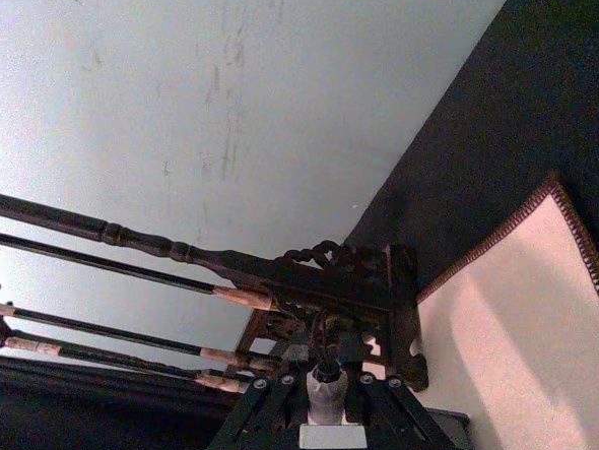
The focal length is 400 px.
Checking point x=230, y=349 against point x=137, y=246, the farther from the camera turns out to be point x=230, y=349.
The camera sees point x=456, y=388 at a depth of 21.1cm.
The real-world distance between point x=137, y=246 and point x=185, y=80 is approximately 16.4cm.
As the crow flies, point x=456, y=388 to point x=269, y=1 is 27.3cm.
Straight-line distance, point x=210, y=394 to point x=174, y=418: 10.2cm.
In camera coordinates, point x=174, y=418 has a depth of 101.9cm.
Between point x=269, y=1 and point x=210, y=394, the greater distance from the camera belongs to point x=210, y=394.
